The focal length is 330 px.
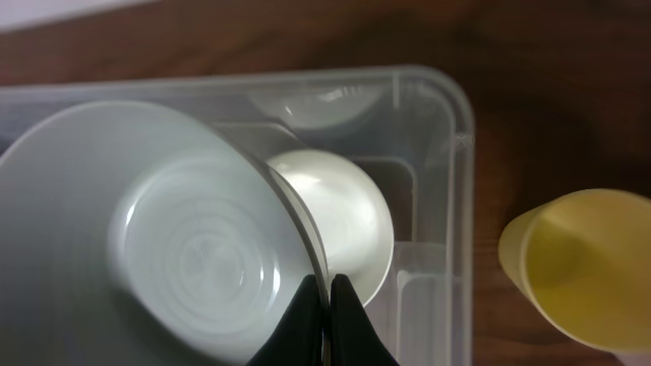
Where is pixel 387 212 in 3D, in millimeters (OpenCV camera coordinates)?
(43, 21, 218)

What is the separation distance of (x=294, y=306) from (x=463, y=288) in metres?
0.216

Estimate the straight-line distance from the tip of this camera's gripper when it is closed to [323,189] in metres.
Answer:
0.137

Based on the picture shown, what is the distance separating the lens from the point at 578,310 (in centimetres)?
18.7

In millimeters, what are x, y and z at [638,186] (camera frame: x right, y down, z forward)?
(225, 3, 233)

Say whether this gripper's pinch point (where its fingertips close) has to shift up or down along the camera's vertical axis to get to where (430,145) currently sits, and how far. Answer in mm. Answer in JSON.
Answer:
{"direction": "up", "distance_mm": 64}

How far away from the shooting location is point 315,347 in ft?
0.227

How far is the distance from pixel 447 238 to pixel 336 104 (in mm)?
146

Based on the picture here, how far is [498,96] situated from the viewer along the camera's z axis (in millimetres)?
262

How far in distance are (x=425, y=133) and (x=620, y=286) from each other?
6.11 inches

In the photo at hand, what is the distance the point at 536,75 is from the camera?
257 millimetres

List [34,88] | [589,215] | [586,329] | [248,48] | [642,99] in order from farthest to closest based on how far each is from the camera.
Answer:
[34,88] → [248,48] → [642,99] → [589,215] → [586,329]

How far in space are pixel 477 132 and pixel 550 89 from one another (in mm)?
63

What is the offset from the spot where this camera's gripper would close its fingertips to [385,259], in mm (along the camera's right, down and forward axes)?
(41, 17, 123)

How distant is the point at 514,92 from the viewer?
0.851 ft

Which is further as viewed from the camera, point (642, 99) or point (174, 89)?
point (174, 89)

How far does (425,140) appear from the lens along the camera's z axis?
271 mm

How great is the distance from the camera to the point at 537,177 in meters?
0.248

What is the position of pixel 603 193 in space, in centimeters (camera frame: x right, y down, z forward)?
(14.2, 0.6, 16.5)

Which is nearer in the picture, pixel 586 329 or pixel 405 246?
pixel 586 329

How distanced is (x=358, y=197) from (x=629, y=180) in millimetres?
196

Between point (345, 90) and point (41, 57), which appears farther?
point (41, 57)

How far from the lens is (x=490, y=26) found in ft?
0.883

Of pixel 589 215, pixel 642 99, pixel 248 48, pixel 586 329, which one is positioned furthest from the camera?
pixel 248 48

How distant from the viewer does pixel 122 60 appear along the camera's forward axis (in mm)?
353

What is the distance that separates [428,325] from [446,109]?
0.567ft

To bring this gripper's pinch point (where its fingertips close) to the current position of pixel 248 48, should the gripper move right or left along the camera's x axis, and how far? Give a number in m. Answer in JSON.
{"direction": "left", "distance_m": 0.072}
